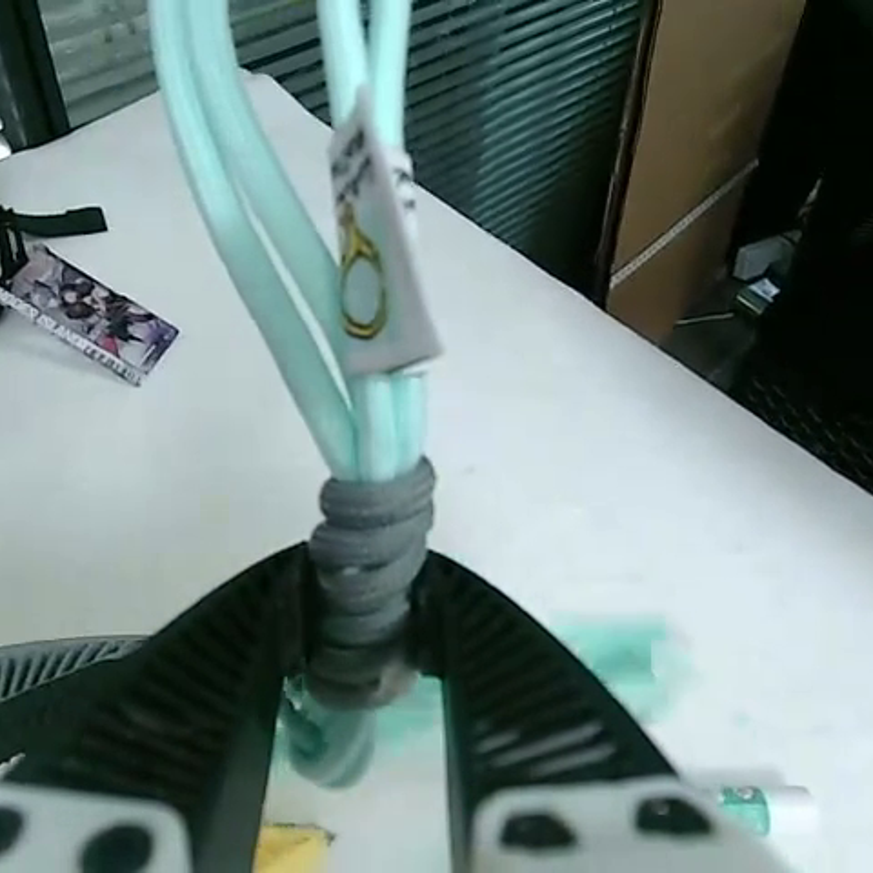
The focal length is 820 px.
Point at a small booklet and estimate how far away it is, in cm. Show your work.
Position in the image: (53, 291)
Endpoints: (19, 273), (158, 359)
Apparent size = sqrt((158 - 19)^2 + (359 - 273)^2) = 163 px
True size ≈ 10.3 cm
Depth = focal length * true size / apparent size = 820 * 10.3 / 163 = 51.8 cm
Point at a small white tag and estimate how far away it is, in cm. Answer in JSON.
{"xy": [388, 331], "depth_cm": 11.8}
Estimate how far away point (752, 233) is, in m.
1.534
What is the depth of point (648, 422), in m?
0.524
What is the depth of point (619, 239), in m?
1.179
